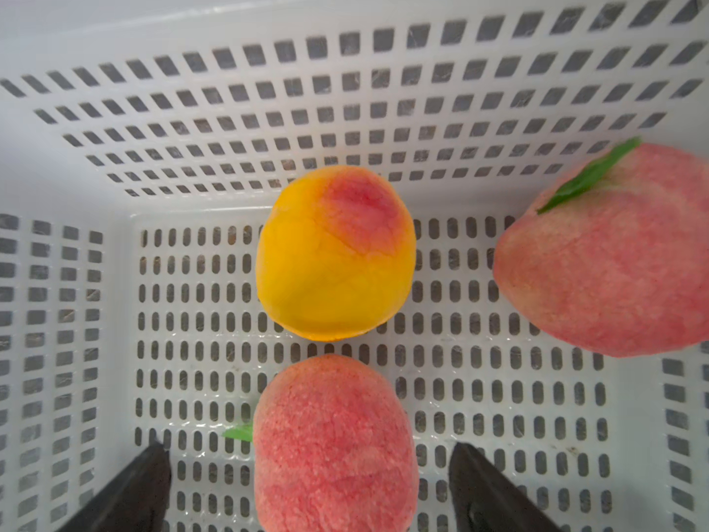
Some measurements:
| the yellow-orange fruit vertical alignment error from the gripper axis, hand camera | up by 43 mm |
| forward distance from the fingertips along the approach axis to the peach | 14 mm |
| end effector lateral offset to the yellow-orange fruit | right by 9 mm |
